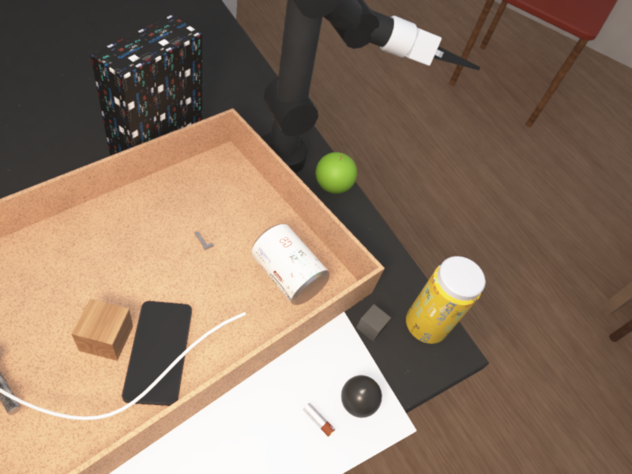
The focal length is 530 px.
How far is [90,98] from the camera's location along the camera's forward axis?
1.009 metres

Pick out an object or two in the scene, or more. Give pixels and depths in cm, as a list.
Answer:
- cube (103, 329): 69.5 cm
- can (290, 264): 78.4 cm
- jar (445, 299): 72.7 cm

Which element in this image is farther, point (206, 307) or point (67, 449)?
point (206, 307)

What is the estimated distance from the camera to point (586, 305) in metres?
1.807

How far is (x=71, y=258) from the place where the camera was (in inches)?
31.73

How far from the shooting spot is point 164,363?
730mm

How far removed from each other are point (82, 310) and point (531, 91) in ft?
7.557

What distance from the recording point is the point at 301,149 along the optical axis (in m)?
0.977

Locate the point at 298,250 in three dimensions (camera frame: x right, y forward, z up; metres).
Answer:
(-0.026, 0.797, -0.019)

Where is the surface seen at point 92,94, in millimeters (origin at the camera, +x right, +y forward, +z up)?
(-424, 1016, 271)

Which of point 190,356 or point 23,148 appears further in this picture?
point 23,148

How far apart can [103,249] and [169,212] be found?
4.70 inches

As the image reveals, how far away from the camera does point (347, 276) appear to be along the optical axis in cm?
87.3

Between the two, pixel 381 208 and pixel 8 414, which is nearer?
pixel 8 414

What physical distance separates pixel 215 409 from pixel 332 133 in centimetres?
151.5

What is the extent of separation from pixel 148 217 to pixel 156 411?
1.048ft

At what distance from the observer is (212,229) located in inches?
34.67

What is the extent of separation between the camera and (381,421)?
0.746 meters
